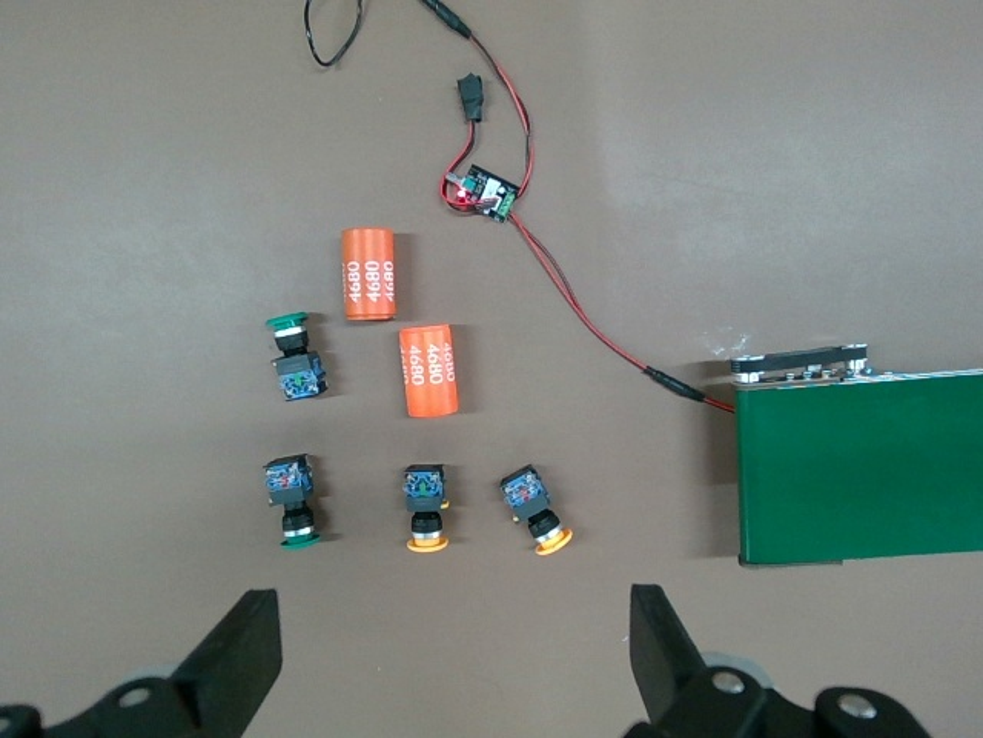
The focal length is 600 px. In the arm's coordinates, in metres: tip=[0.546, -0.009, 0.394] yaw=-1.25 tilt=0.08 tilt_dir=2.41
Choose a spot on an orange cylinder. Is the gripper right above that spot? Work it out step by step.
Orange cylinder: pixel (366, 246)
Going straight down, the gripper lands at: (515, 386)
Error right in the picture ≈ -0.127 m
Error up in the picture ≈ 0.130 m
Picture right, in the arm's axes = (cos(yaw), sin(yaw)) = (cos(-1.25), sin(-1.25)) = (0.315, -0.949)
Picture up, in the arm's axes = (-sin(yaw), cos(yaw)) = (0.949, 0.315)
Move = error right × picture right + error up × picture up = -0.127 × (0.315, -0.949) + 0.130 × (0.949, 0.315) = (0.083, 0.161) m
Target = tip + move = (0.546, -0.009) + (0.083, 0.161) = (0.629, 0.152) m
Length of the move = √(0.083² + 0.161²) = 0.181 m
Lined up (within 0.02 m)? 0.181 ≥ 0.02, so no
